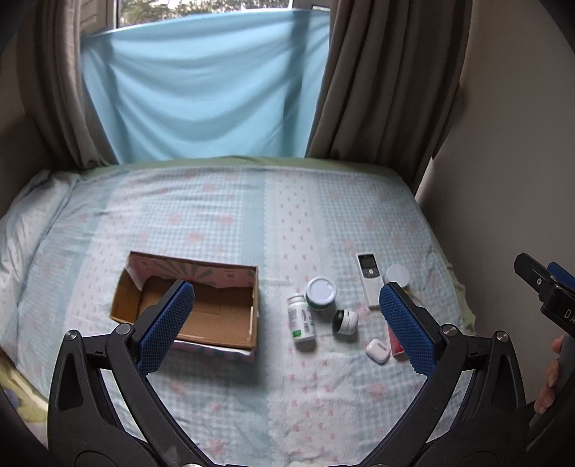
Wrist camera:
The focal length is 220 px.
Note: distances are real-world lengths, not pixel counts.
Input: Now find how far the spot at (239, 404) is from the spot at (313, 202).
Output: 61 centimeters.
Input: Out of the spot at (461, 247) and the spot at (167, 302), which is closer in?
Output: The spot at (167, 302).
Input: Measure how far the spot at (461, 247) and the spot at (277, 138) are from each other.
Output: 97 centimeters.
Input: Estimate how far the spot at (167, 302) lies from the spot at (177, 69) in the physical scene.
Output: 103 centimeters.
